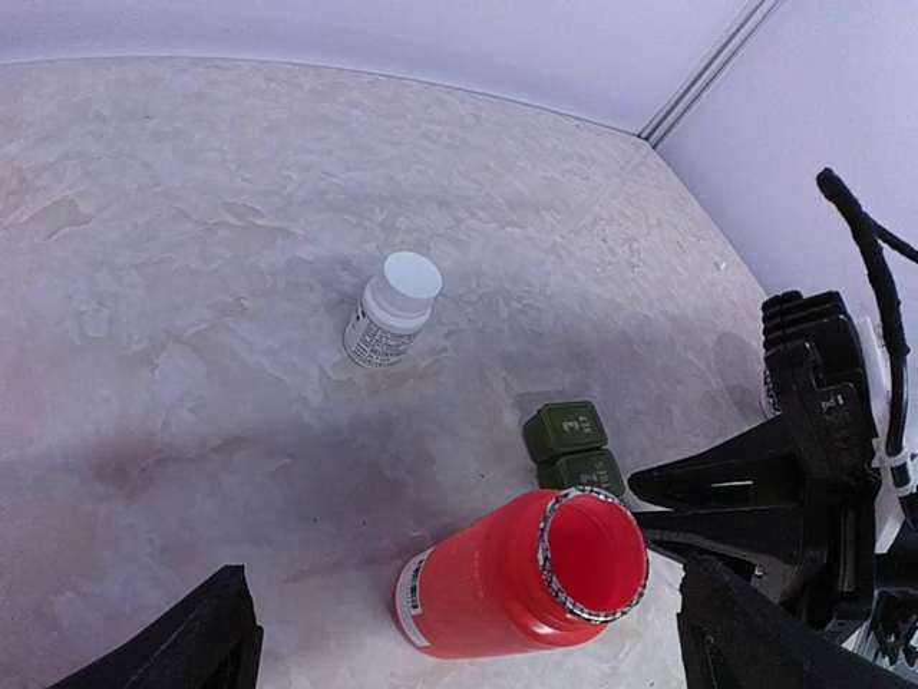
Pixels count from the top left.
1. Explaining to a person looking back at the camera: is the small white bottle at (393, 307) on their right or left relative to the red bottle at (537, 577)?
Right
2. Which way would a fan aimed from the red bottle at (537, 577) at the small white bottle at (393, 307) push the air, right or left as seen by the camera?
Left
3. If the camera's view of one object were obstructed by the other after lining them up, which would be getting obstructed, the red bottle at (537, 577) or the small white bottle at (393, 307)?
The small white bottle
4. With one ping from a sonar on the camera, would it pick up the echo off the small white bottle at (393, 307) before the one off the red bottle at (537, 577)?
No
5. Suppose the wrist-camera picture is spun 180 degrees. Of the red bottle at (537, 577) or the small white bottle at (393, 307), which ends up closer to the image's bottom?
The small white bottle
